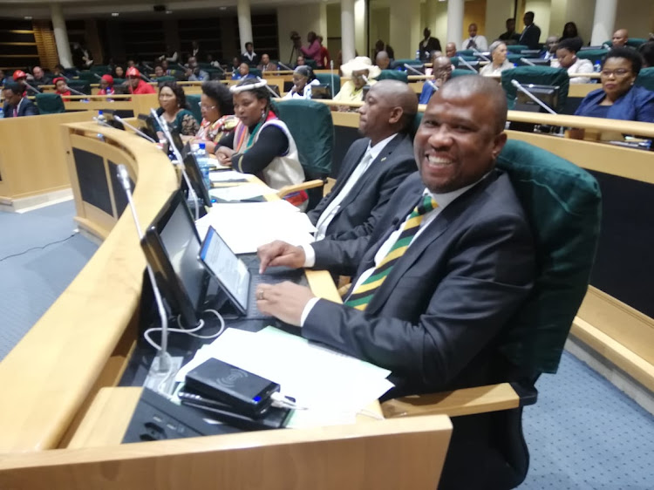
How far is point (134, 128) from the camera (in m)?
3.22
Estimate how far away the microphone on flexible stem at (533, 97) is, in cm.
261.5
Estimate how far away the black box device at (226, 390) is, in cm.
81.8
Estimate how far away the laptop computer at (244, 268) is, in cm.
127.1
